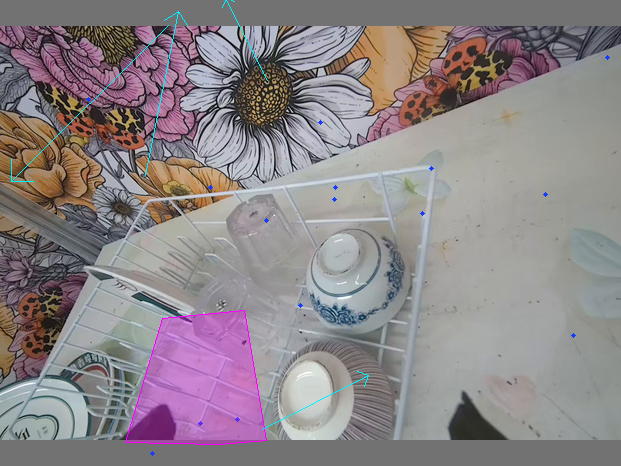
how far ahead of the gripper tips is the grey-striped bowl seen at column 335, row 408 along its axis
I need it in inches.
3.4 inches.
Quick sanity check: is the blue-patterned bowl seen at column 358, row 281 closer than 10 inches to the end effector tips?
Yes.
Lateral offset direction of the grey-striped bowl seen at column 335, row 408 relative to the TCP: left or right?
Right.
